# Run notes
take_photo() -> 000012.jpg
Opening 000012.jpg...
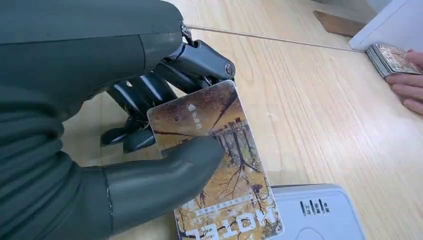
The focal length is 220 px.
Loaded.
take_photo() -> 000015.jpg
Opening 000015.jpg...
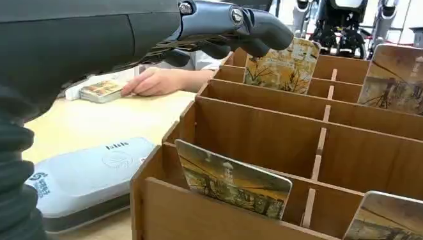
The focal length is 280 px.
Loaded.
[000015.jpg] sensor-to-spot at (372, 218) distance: 11 centimetres.
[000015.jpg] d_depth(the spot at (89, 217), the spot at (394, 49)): 4 centimetres.
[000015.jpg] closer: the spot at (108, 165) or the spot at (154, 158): The spot at (154, 158).
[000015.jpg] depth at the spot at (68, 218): 20 centimetres.
